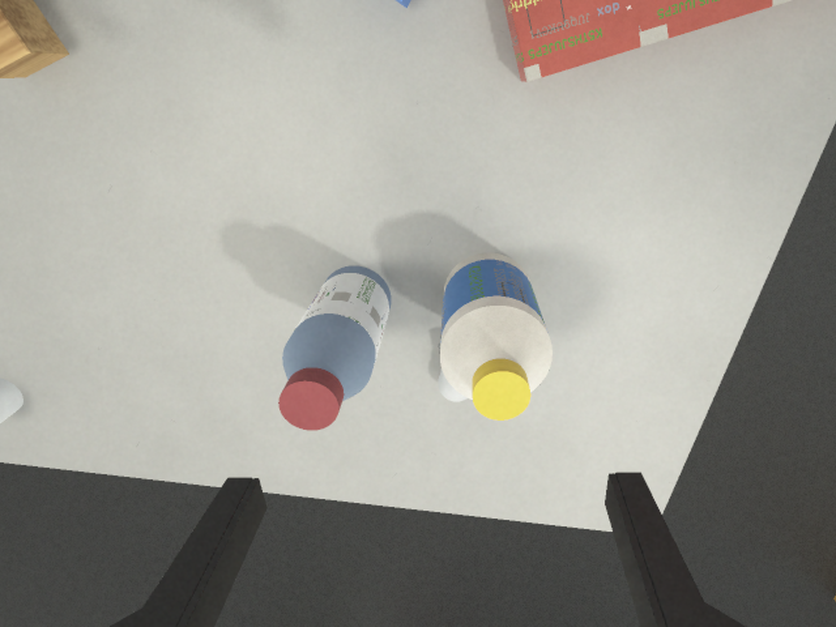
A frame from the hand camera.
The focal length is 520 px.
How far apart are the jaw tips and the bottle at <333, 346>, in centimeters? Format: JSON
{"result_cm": 18.2}

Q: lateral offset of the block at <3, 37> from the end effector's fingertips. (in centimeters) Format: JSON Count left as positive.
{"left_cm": 24.6}

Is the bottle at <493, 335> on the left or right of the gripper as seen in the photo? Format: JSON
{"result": "right"}

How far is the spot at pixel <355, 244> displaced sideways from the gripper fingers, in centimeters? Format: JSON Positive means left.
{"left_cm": 7.5}

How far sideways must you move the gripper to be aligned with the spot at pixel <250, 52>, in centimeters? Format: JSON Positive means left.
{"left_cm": 12.8}

